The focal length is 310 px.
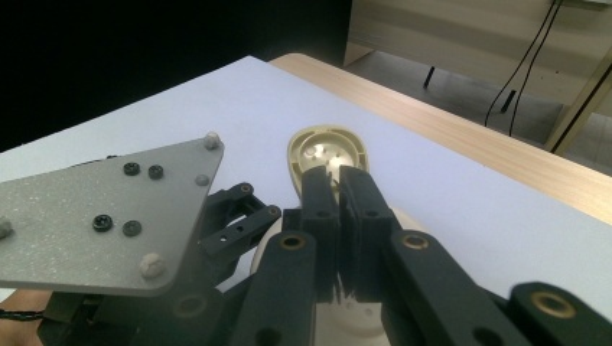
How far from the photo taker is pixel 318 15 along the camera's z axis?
1098 mm

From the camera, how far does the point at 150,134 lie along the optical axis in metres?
0.375

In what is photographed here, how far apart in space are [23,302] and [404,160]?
0.303 metres

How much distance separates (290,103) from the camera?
41.6cm

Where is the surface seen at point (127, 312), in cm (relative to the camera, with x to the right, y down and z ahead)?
(-5.4, 4.3, 9.5)

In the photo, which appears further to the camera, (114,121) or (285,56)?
(285,56)

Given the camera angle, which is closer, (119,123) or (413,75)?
(119,123)

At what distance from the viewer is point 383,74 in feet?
5.996

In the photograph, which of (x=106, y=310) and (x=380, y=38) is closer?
(x=106, y=310)

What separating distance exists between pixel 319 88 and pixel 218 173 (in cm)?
20.0

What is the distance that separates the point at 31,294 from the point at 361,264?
0.137 metres

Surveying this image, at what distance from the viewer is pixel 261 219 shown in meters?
0.170

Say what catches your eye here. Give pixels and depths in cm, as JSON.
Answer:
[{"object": "yellowish flip lid", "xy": [326, 154], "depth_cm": 13.2}]

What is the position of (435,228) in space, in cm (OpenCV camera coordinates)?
(11.0, 4.8, 26.5)

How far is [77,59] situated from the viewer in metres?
0.624

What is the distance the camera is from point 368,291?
7.8 cm

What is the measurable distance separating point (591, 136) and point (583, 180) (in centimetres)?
146.3

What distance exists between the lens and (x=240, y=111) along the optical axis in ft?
1.329
